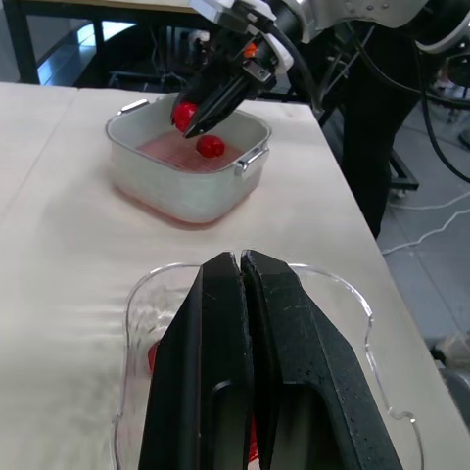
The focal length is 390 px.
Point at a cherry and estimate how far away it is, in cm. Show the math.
Position in the image: (186, 113)
Endpoints: (177, 127), (189, 101)
Span in the image = √((189 − 177)² + (127 − 101)²) = 29 px
Real span ≈ 2.6 cm
Distance = focal length × real span ÷ span in the image = 390 × 2.6 ÷ 29 = 35.0 cm
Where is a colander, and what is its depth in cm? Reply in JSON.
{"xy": [165, 149], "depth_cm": 46.7}
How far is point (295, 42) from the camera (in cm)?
32.5
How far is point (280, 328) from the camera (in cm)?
6.5
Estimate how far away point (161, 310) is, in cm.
31.6
